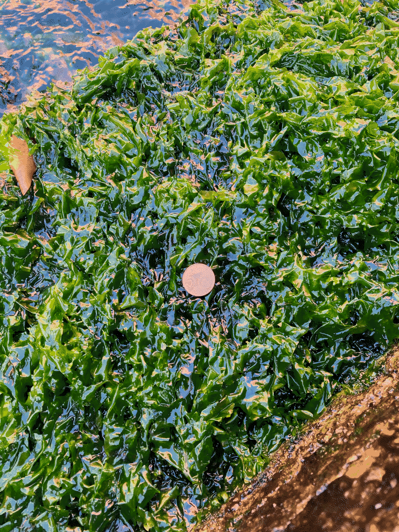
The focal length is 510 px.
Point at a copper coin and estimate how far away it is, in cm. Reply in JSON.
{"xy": [198, 279], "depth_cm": 35.9}
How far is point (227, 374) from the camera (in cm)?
33.5
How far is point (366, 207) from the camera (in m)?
0.37
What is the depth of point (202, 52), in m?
0.44
